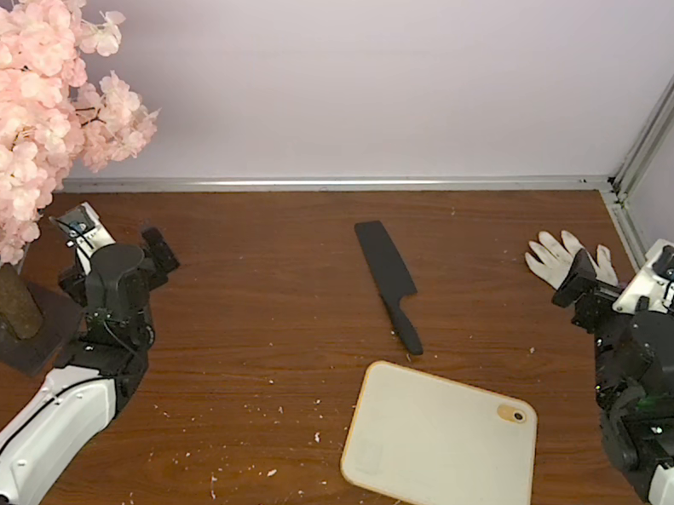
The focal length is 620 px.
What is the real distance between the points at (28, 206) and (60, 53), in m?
0.170
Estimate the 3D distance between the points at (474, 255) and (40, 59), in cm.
79.8
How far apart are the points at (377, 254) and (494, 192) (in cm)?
29.1
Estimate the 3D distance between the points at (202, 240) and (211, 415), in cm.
41.2
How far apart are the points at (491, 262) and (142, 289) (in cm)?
68.5
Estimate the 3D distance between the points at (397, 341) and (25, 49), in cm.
68.1
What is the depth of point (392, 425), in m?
0.911
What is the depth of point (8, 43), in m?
0.644
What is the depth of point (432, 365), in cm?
98.2
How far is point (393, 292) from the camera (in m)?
1.077
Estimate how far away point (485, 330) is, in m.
1.032
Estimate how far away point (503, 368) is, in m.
0.979
